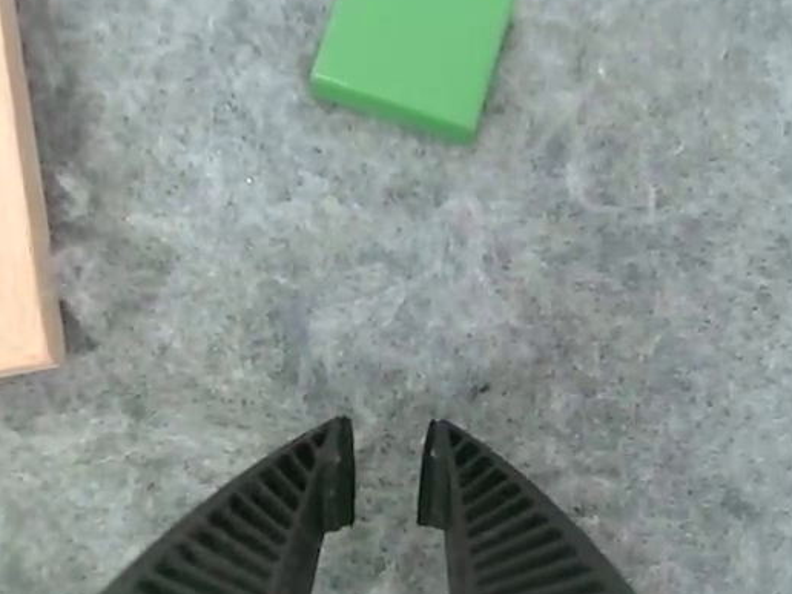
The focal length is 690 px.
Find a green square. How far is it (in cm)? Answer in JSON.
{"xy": [415, 43], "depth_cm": 14.3}
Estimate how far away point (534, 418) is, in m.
0.151
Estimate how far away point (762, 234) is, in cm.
16.3
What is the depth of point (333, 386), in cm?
14.5
